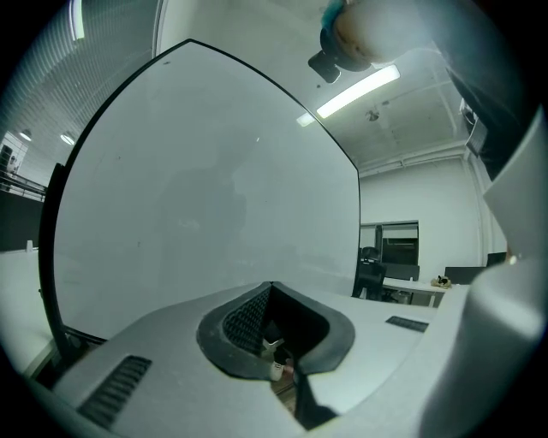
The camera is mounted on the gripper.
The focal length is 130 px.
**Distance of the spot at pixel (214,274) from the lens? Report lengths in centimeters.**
Seen from the camera, the spot at pixel (214,274) lies at a depth of 21.2 cm.

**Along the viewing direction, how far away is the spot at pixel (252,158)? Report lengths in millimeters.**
The z-distance from the camera to the spot at pixel (252,158) is 279 mm.

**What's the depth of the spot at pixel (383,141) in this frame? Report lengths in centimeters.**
The range from the camera to the spot at pixel (383,141) is 168.8 cm.

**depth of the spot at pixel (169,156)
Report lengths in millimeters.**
The camera sees the spot at pixel (169,156) at a depth of 178 mm.

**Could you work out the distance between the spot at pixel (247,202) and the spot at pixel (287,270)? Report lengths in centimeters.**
The actual distance between the spot at pixel (247,202) and the spot at pixel (287,270) is close to 19.6 cm.

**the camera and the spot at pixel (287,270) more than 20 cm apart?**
Yes.

